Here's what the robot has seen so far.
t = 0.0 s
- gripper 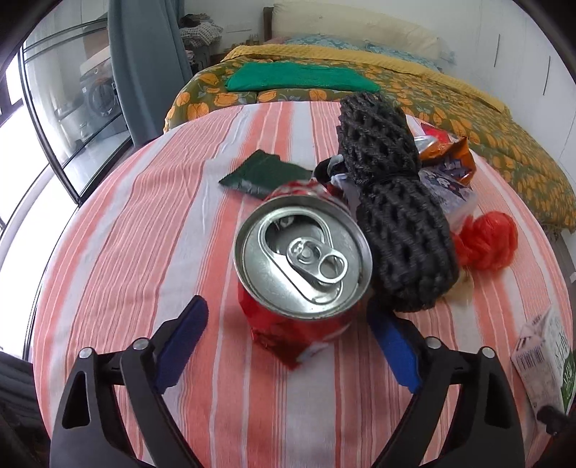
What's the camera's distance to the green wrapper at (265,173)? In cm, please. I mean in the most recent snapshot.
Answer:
17.3 centimetres.
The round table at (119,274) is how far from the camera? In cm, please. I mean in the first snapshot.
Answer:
13.4 centimetres.
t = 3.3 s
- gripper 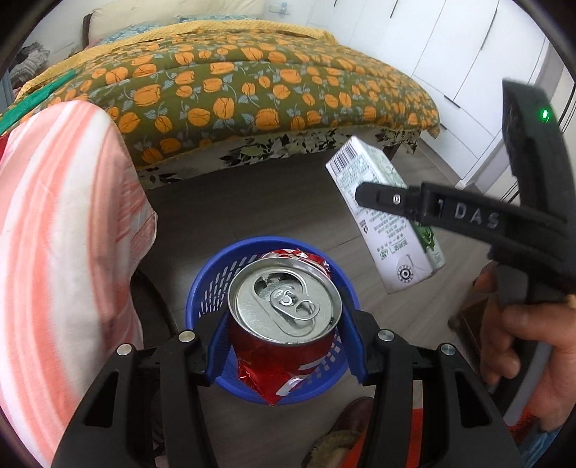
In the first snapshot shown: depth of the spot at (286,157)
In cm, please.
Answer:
21.5 centimetres.
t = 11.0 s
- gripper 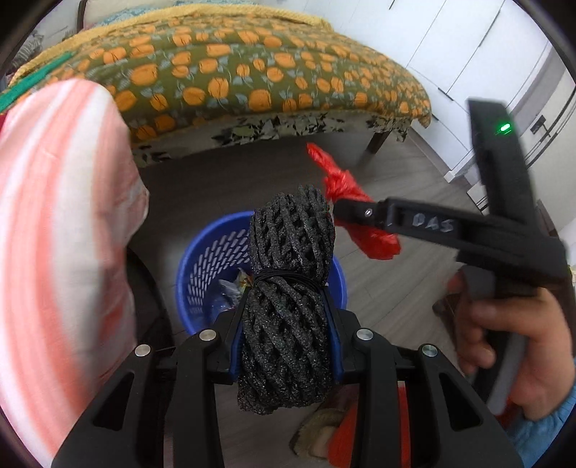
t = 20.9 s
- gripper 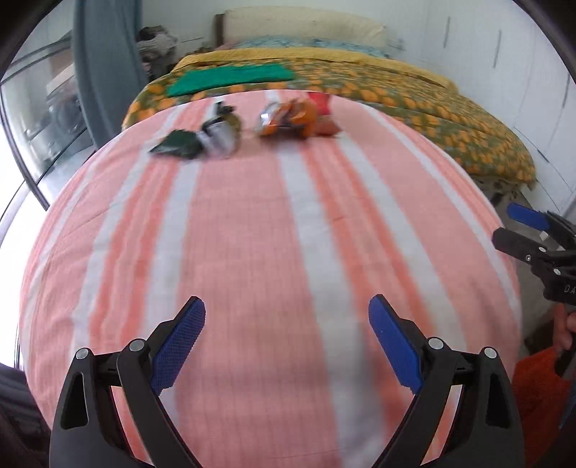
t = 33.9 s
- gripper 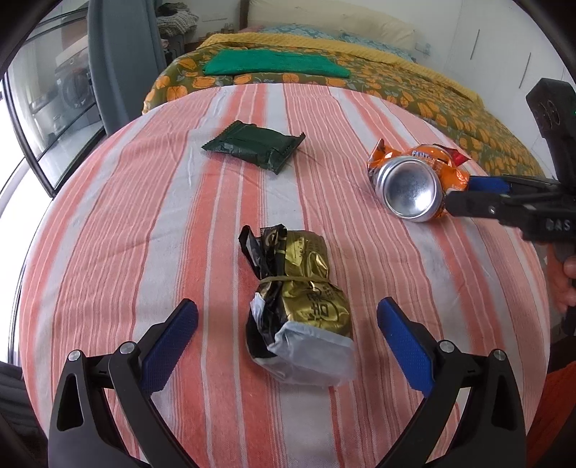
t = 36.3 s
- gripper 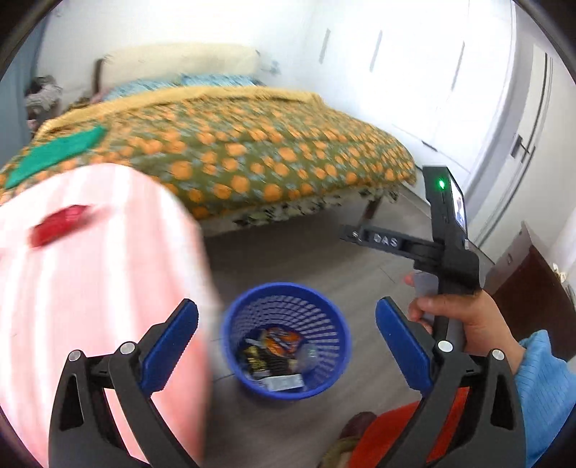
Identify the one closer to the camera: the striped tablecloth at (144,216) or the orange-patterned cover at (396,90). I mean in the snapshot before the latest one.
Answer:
The striped tablecloth.
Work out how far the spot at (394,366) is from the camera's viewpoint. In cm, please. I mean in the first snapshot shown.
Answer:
7.4 centimetres.
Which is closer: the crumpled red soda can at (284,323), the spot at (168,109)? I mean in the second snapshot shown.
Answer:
The crumpled red soda can at (284,323).
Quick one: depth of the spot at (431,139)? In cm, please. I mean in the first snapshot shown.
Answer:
15.1 centimetres.
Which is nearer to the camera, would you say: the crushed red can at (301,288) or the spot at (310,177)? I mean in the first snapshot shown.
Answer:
The crushed red can at (301,288).
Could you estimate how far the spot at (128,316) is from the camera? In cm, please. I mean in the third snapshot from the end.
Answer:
11.8 centimetres.
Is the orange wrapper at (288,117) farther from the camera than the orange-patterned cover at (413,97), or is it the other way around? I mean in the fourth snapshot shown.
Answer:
The orange-patterned cover.
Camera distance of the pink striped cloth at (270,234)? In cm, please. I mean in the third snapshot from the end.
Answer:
16.6 centimetres.
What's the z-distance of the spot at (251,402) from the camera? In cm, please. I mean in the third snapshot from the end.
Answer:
9.5 centimetres.
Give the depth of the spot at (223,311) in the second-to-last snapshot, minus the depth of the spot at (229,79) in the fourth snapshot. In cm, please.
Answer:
-35.2 centimetres.
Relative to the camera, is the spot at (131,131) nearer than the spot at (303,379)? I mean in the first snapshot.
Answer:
No.
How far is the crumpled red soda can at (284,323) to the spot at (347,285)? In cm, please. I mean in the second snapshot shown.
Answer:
26.0 centimetres.
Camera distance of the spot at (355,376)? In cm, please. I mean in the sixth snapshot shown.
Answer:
57.8 centimetres.
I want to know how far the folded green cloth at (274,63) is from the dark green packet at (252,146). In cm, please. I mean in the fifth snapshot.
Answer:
40.9 centimetres.
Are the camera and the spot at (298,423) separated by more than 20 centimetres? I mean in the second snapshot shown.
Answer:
Yes.
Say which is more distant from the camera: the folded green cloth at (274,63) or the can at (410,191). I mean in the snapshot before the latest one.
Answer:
The folded green cloth.
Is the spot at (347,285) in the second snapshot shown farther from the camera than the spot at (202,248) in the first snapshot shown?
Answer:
Yes.
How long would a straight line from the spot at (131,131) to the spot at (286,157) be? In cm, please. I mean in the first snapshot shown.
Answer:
160.1 centimetres.
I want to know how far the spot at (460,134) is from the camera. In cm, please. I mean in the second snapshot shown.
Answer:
104.5 centimetres.
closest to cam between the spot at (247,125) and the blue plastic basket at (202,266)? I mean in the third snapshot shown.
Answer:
The blue plastic basket at (202,266).
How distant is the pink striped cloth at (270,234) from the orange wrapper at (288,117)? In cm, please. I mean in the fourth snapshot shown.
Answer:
14.7 centimetres.
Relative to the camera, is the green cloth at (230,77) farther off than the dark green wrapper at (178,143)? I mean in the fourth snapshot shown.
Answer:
Yes.
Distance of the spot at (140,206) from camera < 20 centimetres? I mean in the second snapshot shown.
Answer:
No.
